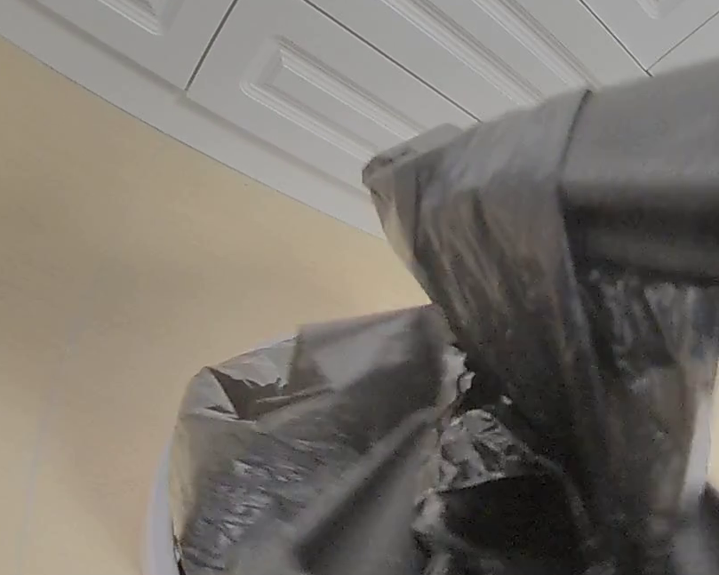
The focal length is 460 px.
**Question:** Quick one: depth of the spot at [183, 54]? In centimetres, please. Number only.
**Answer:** 47.2

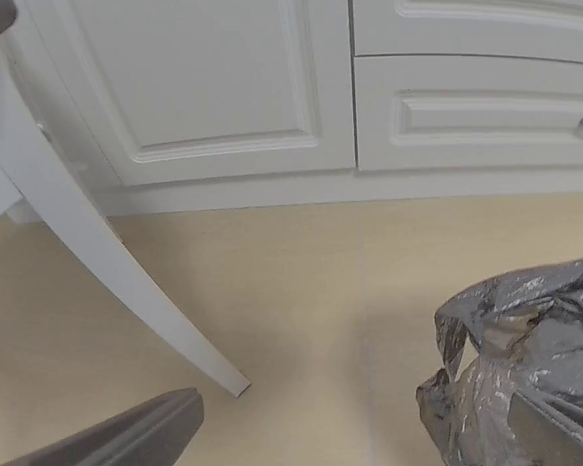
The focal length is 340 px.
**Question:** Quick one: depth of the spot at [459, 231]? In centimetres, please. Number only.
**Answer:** 50.5

